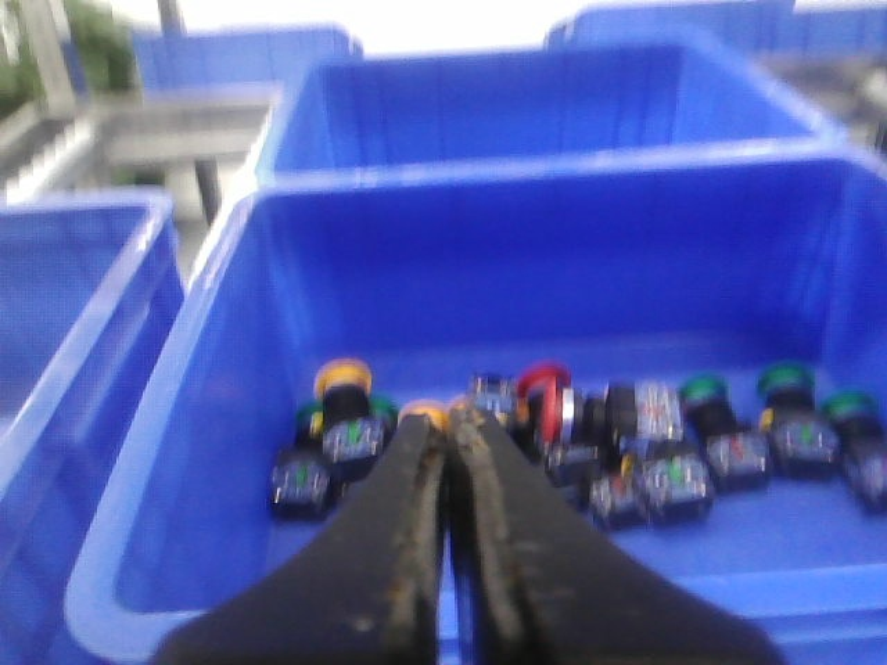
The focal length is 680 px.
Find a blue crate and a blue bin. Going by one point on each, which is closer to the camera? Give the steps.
Blue crate: at (629, 96), depth ≈ 75.4 cm
Blue bin: at (60, 311), depth ≈ 49.8 cm
Compare the depths: 49.8 < 75.4
Closer to the camera: blue bin
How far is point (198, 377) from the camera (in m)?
0.326
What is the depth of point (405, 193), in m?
0.462
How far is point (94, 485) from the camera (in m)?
0.324
